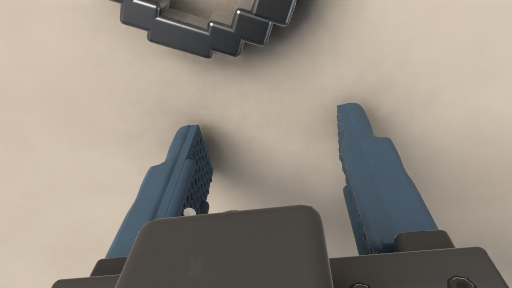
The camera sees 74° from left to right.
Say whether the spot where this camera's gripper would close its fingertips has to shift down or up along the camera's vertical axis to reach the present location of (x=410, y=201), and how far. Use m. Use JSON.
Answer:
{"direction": "down", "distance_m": 0.018}

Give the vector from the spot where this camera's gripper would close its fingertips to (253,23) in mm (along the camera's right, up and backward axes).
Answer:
(-8, 40, 42)

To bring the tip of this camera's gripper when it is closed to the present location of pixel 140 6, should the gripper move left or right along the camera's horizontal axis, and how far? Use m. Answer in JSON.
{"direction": "left", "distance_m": 0.046}

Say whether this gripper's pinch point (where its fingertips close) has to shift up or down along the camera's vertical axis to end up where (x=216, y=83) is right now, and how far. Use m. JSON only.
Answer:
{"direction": "up", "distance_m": 0.025}

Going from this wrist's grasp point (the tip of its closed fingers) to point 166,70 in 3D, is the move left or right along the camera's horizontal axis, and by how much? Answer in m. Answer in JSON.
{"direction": "left", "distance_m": 0.046}

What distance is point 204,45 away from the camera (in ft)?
0.398

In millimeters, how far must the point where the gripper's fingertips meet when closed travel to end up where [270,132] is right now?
8

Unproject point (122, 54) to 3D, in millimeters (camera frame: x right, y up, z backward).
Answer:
(-58, 39, -146)

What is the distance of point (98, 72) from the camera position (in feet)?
0.496

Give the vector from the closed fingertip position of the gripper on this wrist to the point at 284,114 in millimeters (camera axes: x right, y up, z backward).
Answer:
(7, 12, -2)

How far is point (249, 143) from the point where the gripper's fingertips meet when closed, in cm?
1.5

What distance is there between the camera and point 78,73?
152 mm

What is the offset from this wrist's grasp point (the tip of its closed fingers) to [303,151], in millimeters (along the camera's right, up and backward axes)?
(17, -6, -13)

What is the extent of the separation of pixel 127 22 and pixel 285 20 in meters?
0.055

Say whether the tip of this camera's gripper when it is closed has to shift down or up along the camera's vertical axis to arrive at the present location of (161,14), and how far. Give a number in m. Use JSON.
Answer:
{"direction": "up", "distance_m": 0.043}

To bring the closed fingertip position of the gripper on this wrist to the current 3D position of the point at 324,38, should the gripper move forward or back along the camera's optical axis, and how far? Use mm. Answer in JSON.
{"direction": "back", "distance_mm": 19}

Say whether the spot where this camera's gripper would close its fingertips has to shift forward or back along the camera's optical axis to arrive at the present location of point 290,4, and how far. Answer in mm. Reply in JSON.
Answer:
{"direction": "back", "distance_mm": 45}

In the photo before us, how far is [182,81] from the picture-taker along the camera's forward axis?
0.152 m
